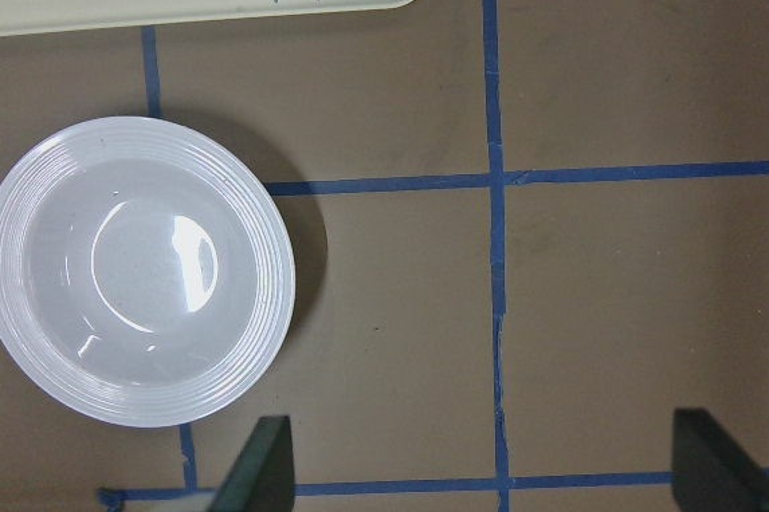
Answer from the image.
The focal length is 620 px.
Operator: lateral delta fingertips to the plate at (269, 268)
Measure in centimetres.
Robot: 12.7 cm left.
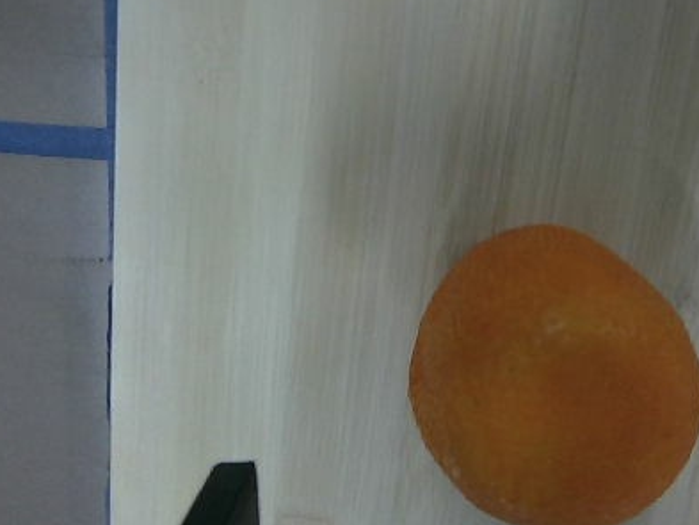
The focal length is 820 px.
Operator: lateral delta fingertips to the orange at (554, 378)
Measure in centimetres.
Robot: 1.3 cm right.
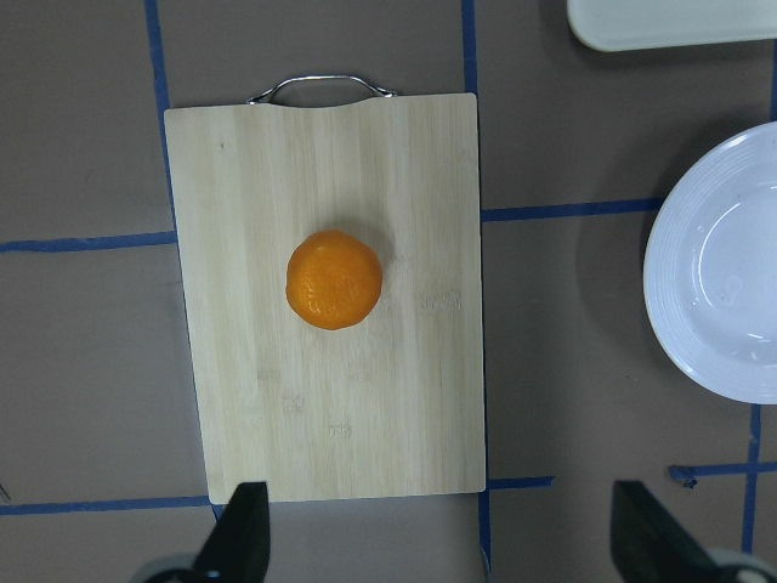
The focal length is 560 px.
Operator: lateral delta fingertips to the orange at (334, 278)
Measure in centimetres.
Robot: 5.4 cm left.
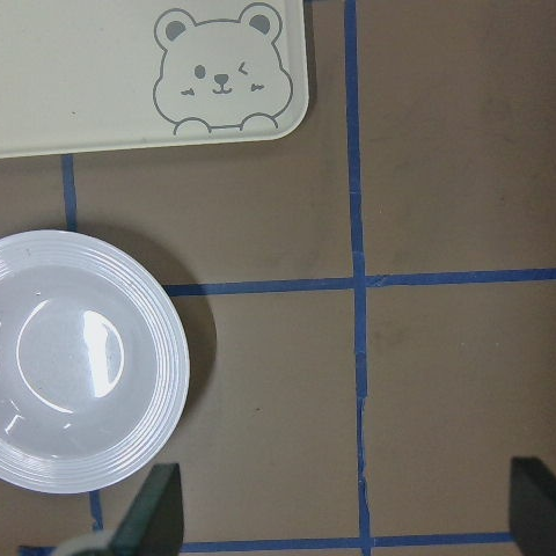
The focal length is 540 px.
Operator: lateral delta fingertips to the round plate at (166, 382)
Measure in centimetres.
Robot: 12.7 cm left.
